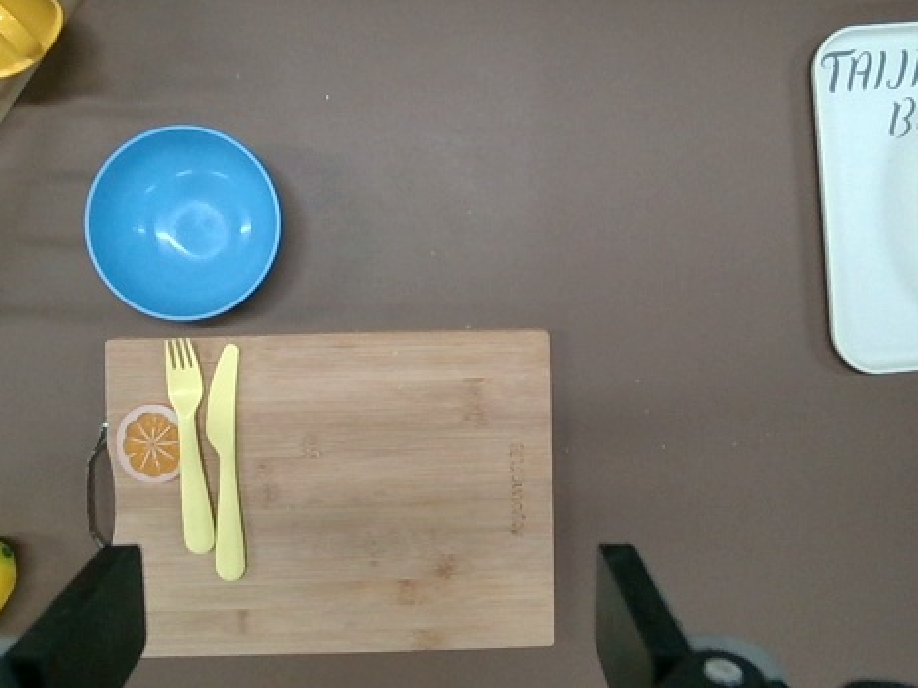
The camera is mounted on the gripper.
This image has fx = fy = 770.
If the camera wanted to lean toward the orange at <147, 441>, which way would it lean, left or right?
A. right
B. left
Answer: B. left
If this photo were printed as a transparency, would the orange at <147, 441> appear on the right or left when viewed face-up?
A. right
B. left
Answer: B. left
